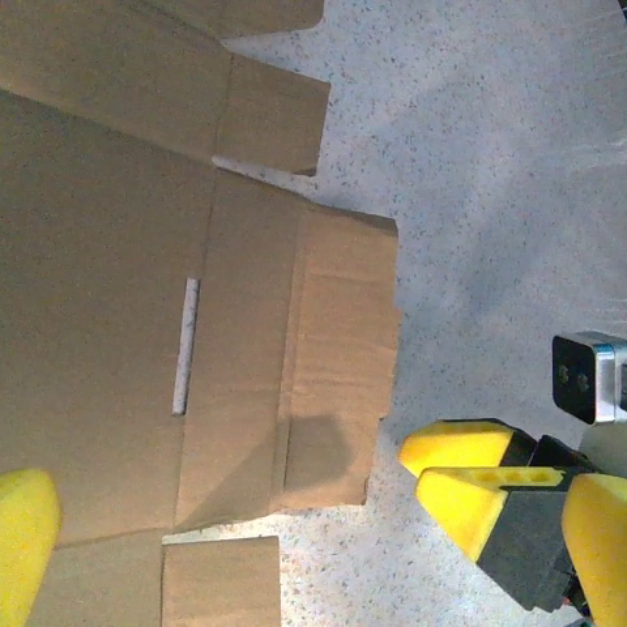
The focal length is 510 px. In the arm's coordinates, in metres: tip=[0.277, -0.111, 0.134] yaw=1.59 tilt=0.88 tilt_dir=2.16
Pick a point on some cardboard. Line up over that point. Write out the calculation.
Cardboard: pixel (218, 584)
Spot straight below the gripper: (62, 398)
Error right in the image ~ 0.067 m
Error up in the image ~ -0.096 m
Image right, in the arm's axes = (cos(yaw), sin(yaw)) = (cos(1.59), sin(1.59)) = (-0.019, 1.000)
Image up, in the arm's axes = (-sin(yaw), cos(yaw)) = (-1.000, -0.019)
Move = error right * image right + error up * image up = 0.067 * (-0.019, 1.000) + (-0.096) * (-1.000, -0.019) = (0.095, 0.069) m
New position = tip + move = (0.277, -0.111) + (0.095, 0.069) = (0.372, -0.042) m
Length of the move = sqrt(0.095**2 + 0.069**2) = 0.117 m
Lined up already (within 0.02 m)? 0.117 >= 0.02, so no
